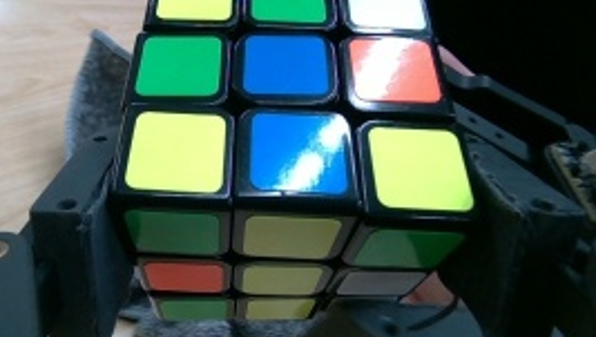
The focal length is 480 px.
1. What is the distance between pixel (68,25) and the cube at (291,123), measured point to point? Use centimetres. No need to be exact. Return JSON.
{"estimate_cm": 38}
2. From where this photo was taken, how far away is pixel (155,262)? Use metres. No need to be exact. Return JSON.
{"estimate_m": 0.09}
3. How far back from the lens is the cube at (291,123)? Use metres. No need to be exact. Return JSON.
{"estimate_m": 0.09}
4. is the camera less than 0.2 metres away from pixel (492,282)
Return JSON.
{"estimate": true}
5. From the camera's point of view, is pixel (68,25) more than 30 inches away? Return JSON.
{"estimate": false}
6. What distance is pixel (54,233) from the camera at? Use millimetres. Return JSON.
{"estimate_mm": 69}
